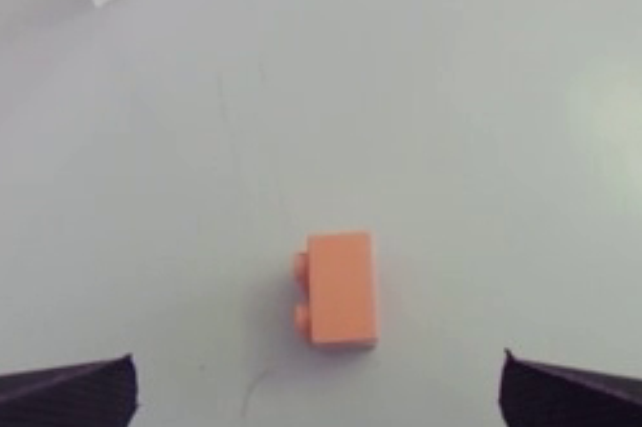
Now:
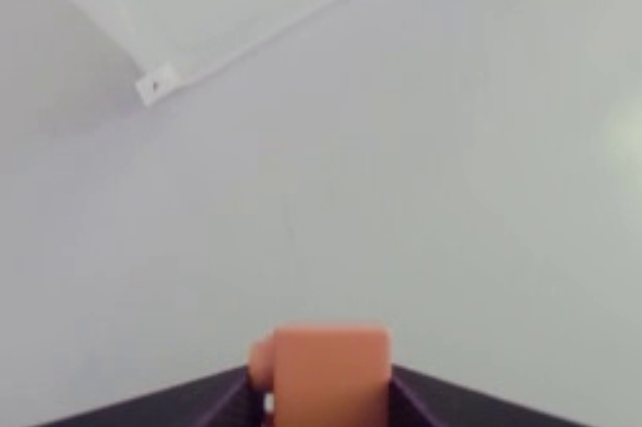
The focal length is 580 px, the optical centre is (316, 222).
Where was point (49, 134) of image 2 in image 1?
[7, 38]
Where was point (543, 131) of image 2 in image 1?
[468, 18]
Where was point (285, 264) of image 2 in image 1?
[217, 136]
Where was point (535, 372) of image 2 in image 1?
[463, 235]
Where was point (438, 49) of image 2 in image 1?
out of view
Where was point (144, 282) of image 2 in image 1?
[85, 159]
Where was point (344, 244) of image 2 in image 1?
[274, 116]
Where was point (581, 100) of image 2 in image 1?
out of view
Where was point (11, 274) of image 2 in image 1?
out of view
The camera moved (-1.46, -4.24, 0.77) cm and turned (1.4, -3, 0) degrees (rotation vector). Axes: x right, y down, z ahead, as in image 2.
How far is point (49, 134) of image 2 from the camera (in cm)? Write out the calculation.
In image 1: (7, 38)
Lens distortion: too large to triangulate
Depth by eye: about 24.3 cm
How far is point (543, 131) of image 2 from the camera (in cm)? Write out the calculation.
In image 1: (468, 18)
Lens distortion: too large to triangulate
Depth by eye: about 21.1 cm
